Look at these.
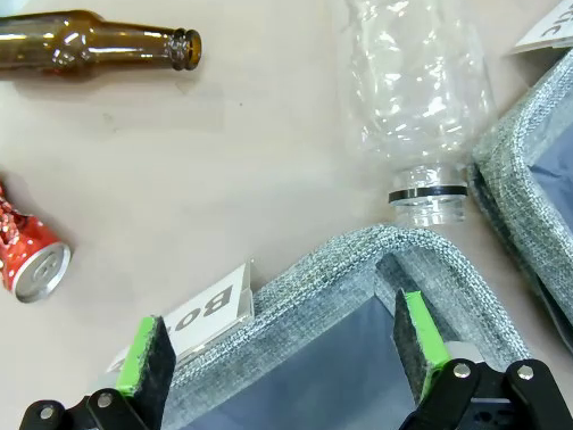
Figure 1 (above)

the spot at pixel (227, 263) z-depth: 25.2 cm
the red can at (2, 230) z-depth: 22.6 cm
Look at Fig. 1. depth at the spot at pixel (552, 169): 23.1 cm
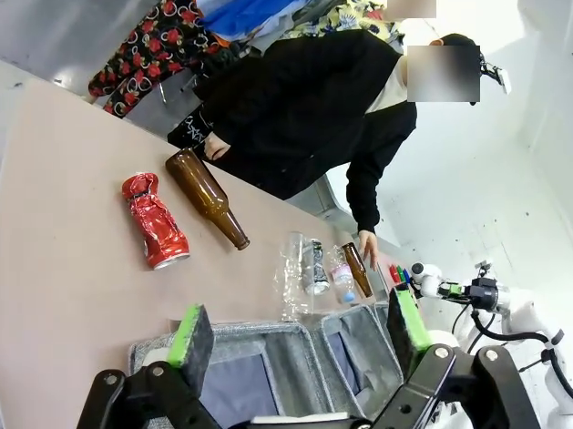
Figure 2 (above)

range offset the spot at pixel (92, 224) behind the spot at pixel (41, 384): 13.6 cm
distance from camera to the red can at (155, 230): 39.4 cm
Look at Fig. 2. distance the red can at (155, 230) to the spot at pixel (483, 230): 328.2 cm
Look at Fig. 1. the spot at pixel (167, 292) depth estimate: 25.4 cm
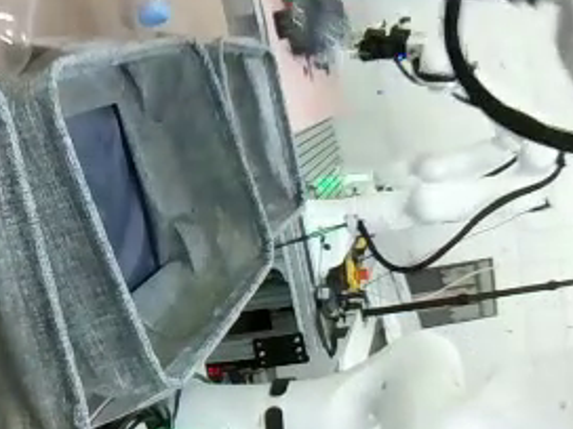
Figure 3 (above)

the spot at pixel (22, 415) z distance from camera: 39.7 cm
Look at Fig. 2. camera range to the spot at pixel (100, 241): 34.4 cm
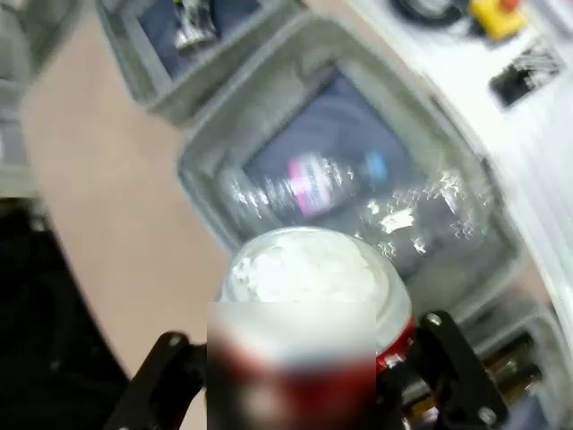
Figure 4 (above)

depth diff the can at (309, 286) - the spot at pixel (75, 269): -37.2 cm
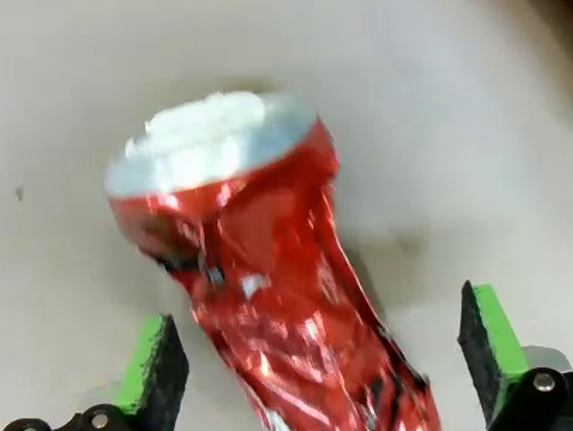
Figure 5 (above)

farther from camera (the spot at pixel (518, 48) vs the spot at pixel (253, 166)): The spot at pixel (518, 48)
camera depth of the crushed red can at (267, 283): 11.3 cm
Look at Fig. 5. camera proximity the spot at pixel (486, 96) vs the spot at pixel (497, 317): The spot at pixel (497, 317)
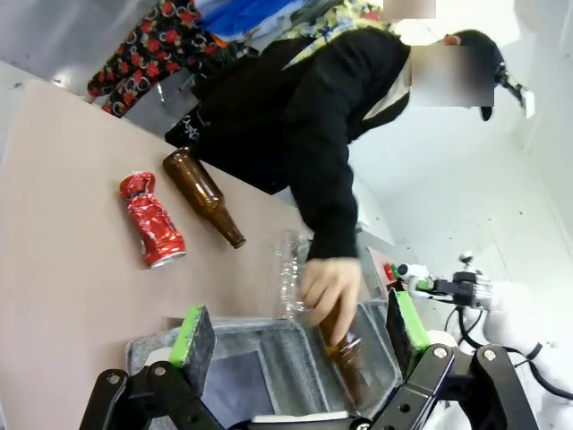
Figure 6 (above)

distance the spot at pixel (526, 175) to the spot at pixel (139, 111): 342.6 cm
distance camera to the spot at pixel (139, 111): 158.7 cm
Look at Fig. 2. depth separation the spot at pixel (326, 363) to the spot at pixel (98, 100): 75.0 cm
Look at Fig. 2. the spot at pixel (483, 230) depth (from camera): 289.1 cm
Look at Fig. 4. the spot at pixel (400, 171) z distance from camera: 33.9 cm
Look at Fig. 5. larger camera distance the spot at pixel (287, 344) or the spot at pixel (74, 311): The spot at pixel (74, 311)
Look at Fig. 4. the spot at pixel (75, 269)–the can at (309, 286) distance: 53.0 cm
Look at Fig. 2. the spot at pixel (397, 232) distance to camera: 340.2 cm
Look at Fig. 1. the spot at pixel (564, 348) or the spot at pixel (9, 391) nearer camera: The spot at pixel (564, 348)
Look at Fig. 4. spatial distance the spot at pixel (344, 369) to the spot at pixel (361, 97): 32.4 cm
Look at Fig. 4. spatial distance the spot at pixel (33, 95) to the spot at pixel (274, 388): 75.4 cm
